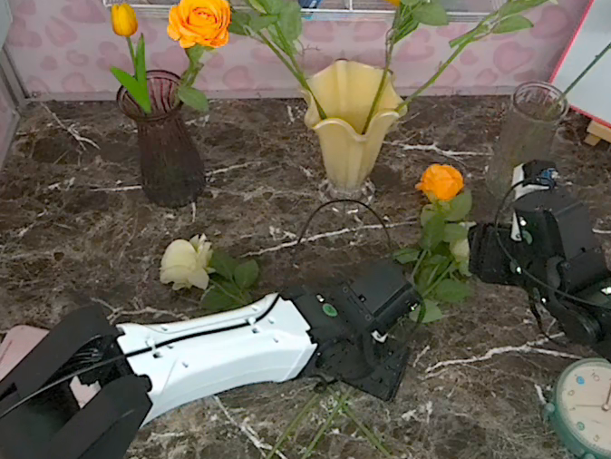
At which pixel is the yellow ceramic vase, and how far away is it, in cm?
(354, 109), 99.3 cm
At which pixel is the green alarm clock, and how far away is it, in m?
(601, 425), 0.828 m
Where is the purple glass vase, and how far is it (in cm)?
(171, 163), 101.4 cm
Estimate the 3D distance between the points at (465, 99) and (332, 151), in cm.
37.4
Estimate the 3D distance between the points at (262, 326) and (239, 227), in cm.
49.4
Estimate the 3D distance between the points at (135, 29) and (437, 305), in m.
0.57
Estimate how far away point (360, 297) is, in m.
0.68
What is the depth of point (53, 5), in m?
1.12
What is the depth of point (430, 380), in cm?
89.8
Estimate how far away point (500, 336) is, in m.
0.94
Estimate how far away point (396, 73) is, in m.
0.95
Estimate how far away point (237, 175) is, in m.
1.12
